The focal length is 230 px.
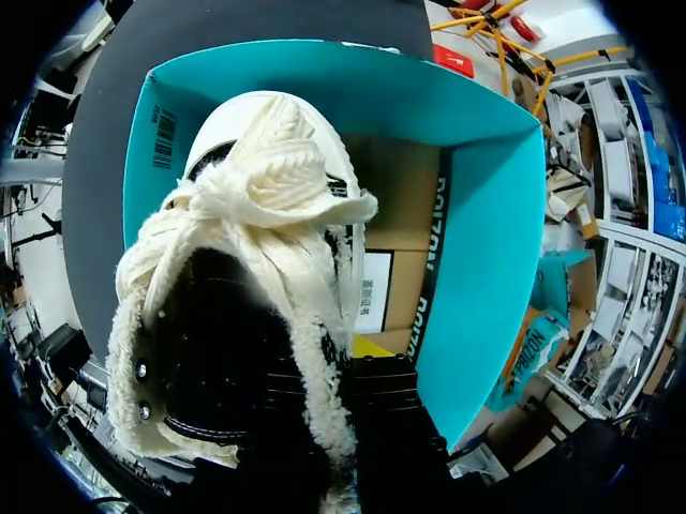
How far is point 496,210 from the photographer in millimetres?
173

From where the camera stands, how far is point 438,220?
255 mm

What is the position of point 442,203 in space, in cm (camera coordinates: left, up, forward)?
(-11.7, 6.1, 25.0)

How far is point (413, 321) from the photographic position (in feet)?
0.984

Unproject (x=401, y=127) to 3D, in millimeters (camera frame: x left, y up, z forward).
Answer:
(-58, 130, 201)

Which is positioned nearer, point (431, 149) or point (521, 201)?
point (521, 201)

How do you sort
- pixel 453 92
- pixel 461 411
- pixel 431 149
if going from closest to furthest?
pixel 453 92 → pixel 461 411 → pixel 431 149

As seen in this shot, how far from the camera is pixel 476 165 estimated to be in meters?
0.193

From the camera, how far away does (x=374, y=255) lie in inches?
10.63

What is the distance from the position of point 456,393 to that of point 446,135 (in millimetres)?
286

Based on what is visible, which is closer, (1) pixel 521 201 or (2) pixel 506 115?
(2) pixel 506 115

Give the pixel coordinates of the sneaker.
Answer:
(269,214)

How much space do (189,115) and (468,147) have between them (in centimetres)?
27.4

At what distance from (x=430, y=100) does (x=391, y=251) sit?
179 millimetres

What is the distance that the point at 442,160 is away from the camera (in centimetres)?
24.7

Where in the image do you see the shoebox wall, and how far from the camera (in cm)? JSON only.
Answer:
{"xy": [483, 214], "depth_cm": 19.0}

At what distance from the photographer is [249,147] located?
0.227 feet

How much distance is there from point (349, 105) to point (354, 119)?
0.033 metres

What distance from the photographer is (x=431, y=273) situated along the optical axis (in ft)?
0.874
